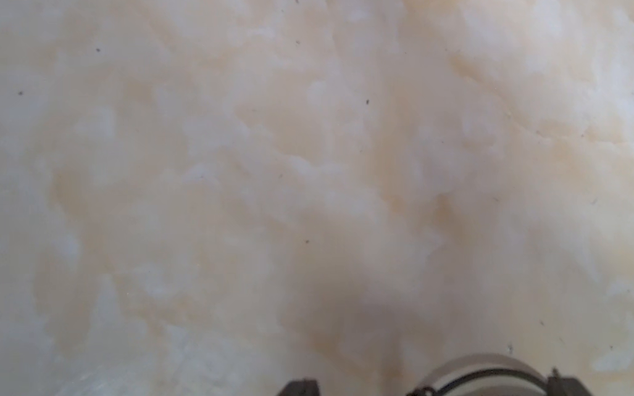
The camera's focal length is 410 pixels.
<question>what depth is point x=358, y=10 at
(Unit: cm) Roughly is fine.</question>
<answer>The depth is 16cm.</answer>
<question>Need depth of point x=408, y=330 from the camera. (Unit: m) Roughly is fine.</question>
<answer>0.14m or so.</answer>
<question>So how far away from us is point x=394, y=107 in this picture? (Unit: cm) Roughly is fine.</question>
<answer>It's roughly 15cm from the lens.</answer>
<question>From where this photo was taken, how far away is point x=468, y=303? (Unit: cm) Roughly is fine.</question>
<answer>It's 14cm away.</answer>
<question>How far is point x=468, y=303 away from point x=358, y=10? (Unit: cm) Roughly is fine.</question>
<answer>approx 11cm</answer>
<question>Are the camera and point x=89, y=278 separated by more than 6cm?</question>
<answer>yes</answer>
